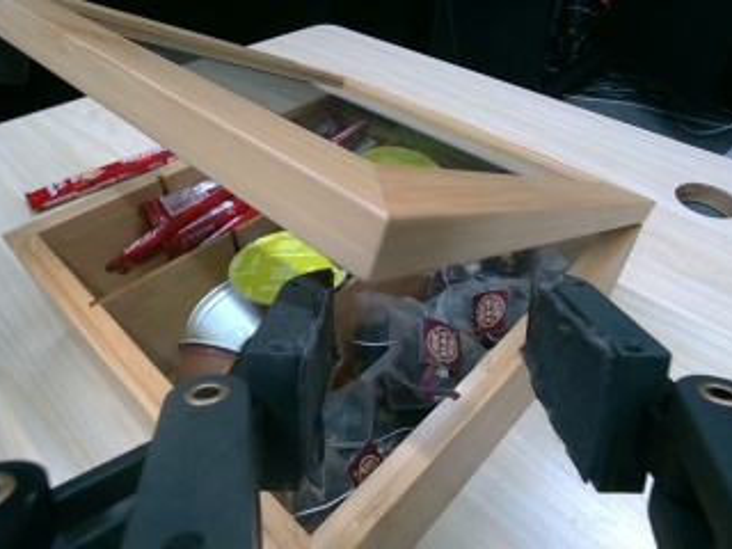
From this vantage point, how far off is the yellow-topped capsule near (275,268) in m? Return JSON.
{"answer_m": 0.218}
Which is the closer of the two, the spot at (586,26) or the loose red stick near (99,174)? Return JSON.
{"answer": "loose red stick near (99,174)"}
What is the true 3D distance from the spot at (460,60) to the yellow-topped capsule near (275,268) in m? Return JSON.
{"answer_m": 1.753}
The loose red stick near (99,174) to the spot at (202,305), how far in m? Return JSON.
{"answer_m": 0.234}
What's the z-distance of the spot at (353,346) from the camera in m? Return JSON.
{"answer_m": 0.239}
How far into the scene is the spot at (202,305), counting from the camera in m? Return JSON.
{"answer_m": 0.240}
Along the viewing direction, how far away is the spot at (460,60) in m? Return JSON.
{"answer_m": 1.752}
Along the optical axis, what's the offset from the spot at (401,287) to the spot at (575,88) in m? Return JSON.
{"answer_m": 1.741}
